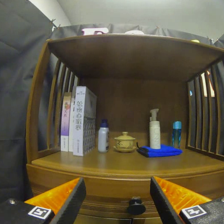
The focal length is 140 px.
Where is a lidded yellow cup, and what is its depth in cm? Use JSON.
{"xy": [124, 142], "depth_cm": 50.0}
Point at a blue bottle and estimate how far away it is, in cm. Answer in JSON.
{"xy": [177, 133], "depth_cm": 52.2}
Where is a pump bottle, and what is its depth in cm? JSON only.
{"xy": [154, 130], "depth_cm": 53.6}
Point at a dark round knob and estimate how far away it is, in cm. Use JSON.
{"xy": [135, 207], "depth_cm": 23.1}
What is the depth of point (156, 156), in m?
0.436
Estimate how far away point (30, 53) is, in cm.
86.0
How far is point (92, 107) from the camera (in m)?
0.542
